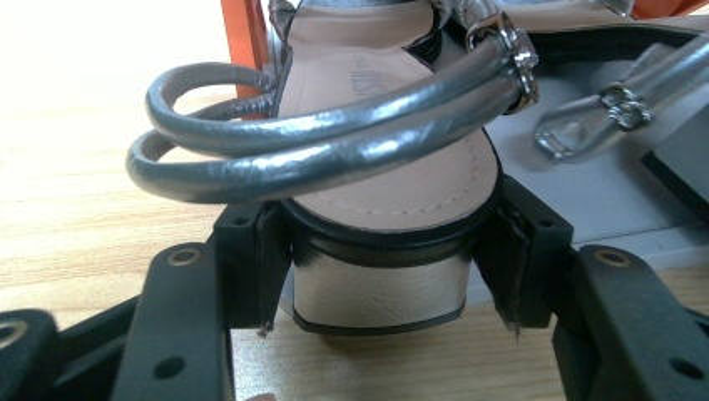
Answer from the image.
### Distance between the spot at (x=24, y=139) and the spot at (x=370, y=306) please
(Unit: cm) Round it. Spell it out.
Nineteen centimetres

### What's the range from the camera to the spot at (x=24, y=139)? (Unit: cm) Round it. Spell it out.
Seventeen centimetres

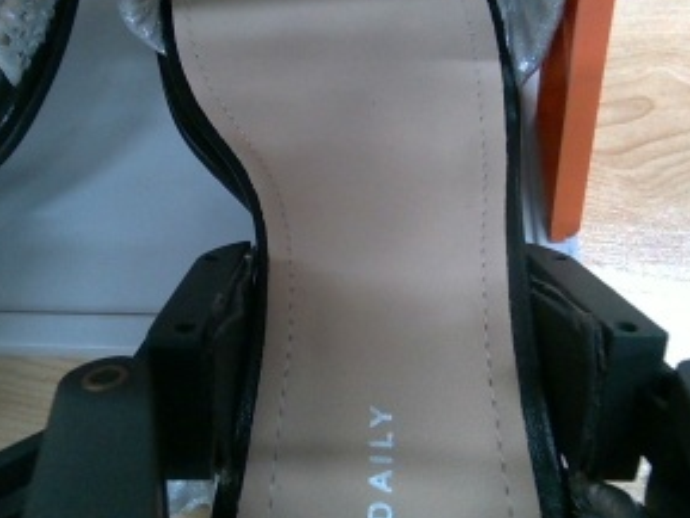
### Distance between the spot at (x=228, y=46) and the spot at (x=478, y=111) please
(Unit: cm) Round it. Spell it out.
Five centimetres

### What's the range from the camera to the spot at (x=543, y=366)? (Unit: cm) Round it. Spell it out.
Eight centimetres

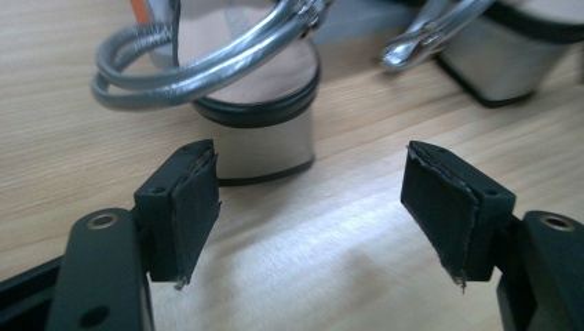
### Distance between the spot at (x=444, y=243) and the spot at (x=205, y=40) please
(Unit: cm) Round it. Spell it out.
Eleven centimetres

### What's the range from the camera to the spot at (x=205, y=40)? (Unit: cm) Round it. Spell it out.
Eleven centimetres

